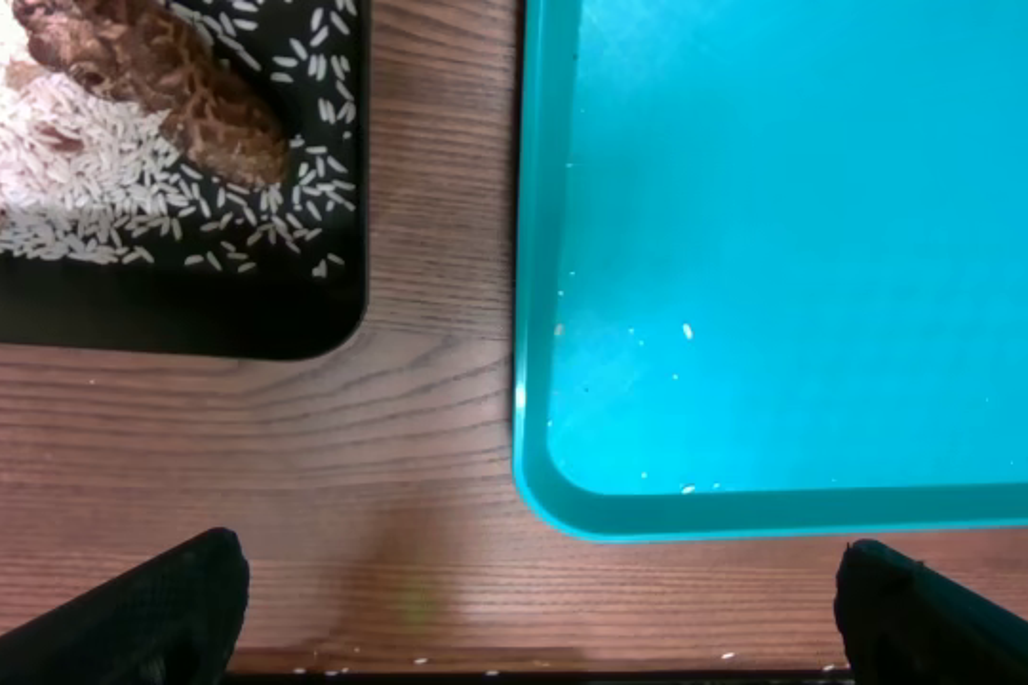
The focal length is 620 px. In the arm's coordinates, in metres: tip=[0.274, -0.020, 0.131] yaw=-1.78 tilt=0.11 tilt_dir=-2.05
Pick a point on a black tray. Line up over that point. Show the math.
Black tray: pixel (164, 307)
Going straight down, the gripper lands at: (503, 255)
Error right in the image ≈ -0.111 m
Error up in the image ≈ -0.009 m
Image right, in the arm's axes = (cos(yaw), sin(yaw)) = (cos(-1.78), sin(-1.78)) = (-0.208, -0.978)
Image up, in the arm's axes = (-sin(yaw), cos(yaw)) = (0.978, -0.208)
Move = error right × image right + error up × image up = -0.111 × (-0.208, -0.978) + (-0.009) × (0.978, -0.208) = (0.014, 0.110) m
New position = tip + move = (0.274, -0.020) + (0.014, 0.110) = (0.288, 0.090) m
Distance to move = √(0.014² + 0.110²) = 0.111 m
Lined up already (within 0.02 m)? 0.111 ≥ 0.02, so no
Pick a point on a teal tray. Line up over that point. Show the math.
Teal tray: pixel (836, 208)
Going straight down, the gripper lands at: (503, 255)
Error right in the image ≈ 0.119 m
Error up in the image ≈ 0.015 m
Image right, in the arm's axes = (cos(yaw), sin(yaw)) = (cos(-1.78), sin(-1.78)) = (-0.208, -0.978)
Image up, in the arm's axes = (-sin(yaw), cos(yaw)) = (0.978, -0.208)
Move = error right × image right + error up × image up = 0.119 × (-0.208, -0.978) + 0.015 × (0.978, -0.208) = (-0.010, -0.120) m
New position = tip + move = (0.274, -0.020) + (-0.010, -0.120) = (0.264, -0.140) m
Distance to move = √((-0.010)² + (-0.120)²) = 0.120 m
Lined up already (within 0.02 m)? 0.120 ≥ 0.02, so no
